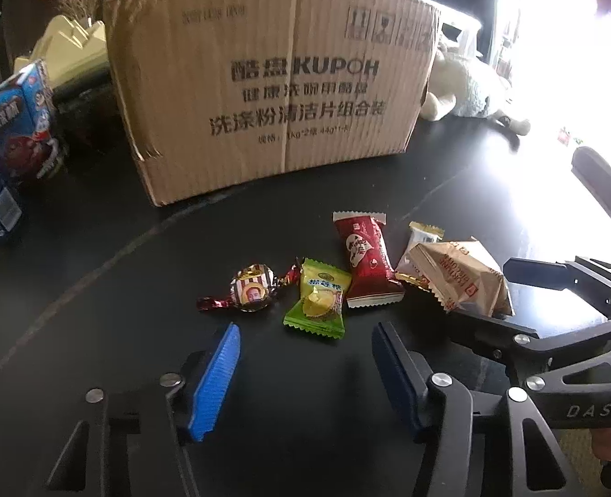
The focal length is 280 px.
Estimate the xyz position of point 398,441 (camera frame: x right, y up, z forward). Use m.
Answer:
(0.048, -0.098, 0.109)

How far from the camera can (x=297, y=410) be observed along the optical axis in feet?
0.385

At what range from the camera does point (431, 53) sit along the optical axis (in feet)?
0.535

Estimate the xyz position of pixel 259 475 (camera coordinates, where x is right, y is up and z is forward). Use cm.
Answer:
(-2.2, -10.6, 9.5)

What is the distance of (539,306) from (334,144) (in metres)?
0.221

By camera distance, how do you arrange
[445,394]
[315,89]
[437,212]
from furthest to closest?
[437,212] → [315,89] → [445,394]

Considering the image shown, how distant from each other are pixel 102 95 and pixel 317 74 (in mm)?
243

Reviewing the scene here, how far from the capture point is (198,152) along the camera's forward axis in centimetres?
16.2

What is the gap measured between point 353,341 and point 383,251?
0.056 metres

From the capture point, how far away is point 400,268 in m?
0.167

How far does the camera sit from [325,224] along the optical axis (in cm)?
19.1

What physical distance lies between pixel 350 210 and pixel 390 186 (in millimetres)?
52

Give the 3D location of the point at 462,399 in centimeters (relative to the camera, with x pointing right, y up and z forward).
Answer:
(4.5, -4.3, 6.1)

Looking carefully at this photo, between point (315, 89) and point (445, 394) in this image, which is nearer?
point (445, 394)

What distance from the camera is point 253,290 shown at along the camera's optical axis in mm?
138

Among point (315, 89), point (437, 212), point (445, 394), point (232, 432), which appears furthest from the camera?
point (437, 212)

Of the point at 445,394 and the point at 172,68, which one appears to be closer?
the point at 445,394

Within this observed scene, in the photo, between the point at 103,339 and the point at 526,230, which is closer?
the point at 103,339

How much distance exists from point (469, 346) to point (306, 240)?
0.388 feet

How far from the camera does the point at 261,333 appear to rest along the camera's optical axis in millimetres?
141

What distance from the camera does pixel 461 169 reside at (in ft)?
0.858

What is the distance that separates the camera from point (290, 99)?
0.528 ft

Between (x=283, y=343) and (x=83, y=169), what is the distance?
0.911 feet
